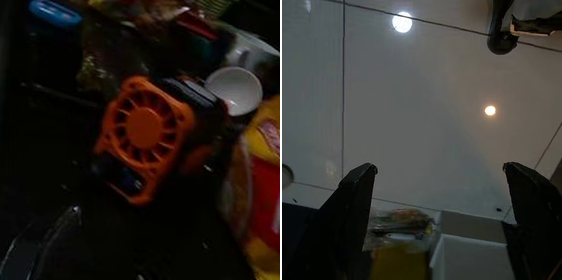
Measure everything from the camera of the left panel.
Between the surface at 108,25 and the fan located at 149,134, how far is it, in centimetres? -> about 50.8 centimeters
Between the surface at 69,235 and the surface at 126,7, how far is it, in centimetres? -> about 73.7 centimeters
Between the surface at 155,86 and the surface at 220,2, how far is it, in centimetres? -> about 73.6 centimeters
